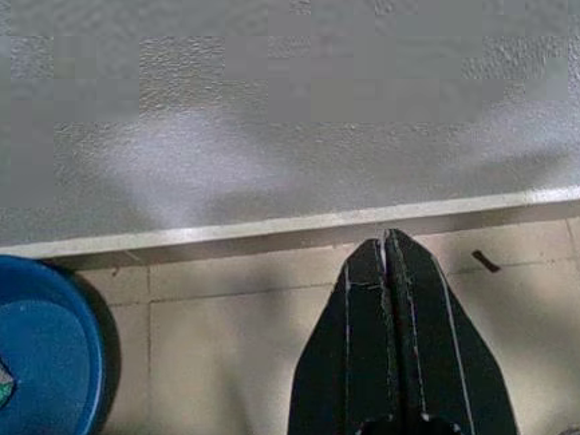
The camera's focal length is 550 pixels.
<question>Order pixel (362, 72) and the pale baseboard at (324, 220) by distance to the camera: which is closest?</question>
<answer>Pixel (362, 72) is nearer the lens.</answer>
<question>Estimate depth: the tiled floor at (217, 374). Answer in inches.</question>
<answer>It's about 29.0 in away.</answer>
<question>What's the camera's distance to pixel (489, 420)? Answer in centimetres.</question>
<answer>The camera is 6.9 cm from pixel (489, 420).</answer>
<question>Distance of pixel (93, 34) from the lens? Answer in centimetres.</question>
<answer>Depth: 28.2 cm.</answer>
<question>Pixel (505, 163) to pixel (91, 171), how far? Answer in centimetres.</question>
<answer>roughly 39.2 cm</answer>
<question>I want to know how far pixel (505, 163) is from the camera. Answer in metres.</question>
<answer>Somewhere near 0.536 m.</answer>
